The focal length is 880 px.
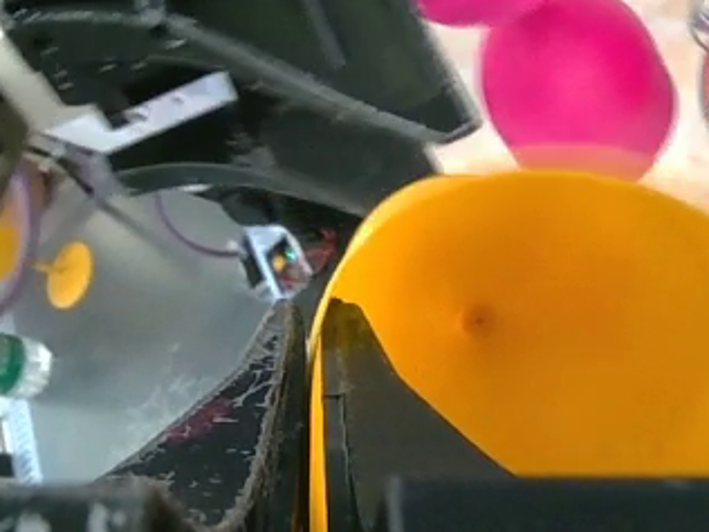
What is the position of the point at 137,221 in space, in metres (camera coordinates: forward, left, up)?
(0.926, 0.229, 0.048)

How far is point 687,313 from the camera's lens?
151 mm

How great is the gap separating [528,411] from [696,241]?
0.042 m

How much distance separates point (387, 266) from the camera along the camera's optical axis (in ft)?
0.507

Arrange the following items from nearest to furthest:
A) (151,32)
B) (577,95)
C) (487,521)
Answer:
(487,521), (151,32), (577,95)

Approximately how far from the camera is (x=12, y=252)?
91.6cm

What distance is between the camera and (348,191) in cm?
28.5

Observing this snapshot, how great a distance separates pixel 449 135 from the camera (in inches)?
8.45

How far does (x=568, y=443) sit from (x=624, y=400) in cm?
1.2

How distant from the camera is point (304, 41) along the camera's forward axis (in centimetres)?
22.1

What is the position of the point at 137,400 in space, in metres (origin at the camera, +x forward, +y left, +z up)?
(0.849, 0.207, -0.128)

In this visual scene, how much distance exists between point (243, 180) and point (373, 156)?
0.146 ft

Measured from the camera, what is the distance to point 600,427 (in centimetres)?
15.7

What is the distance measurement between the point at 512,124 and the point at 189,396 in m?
0.507

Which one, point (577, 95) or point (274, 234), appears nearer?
point (577, 95)

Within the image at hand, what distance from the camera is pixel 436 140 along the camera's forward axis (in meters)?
0.217

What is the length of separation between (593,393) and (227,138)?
16.8cm

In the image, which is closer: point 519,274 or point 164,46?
point 519,274

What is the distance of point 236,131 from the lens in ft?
0.946

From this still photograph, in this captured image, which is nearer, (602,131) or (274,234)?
(602,131)

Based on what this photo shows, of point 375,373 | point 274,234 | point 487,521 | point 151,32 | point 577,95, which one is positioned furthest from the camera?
point 274,234

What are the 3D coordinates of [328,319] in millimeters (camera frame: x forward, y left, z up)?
(133, 4, -8)

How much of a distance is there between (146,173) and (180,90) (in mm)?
34
